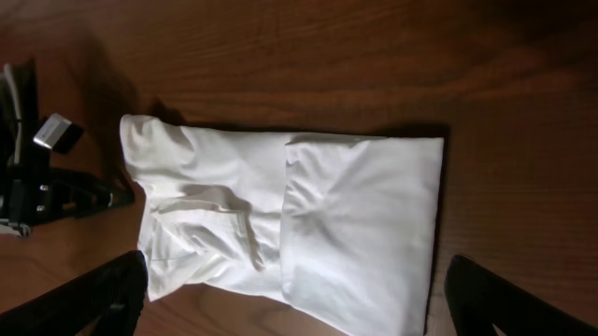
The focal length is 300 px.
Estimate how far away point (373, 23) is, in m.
0.266
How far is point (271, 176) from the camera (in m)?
0.314
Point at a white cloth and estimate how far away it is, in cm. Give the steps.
Pixel: (290, 215)
Edges: (269, 297), (281, 134)
Size in pixels = √((281 − 269)² + (297 − 134)²) = 163 px
Real size ≈ 17.3 cm
Depth = focal length × real size ÷ size in pixels = 300 × 17.3 ÷ 163 = 31.8 cm
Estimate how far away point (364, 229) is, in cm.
27.1
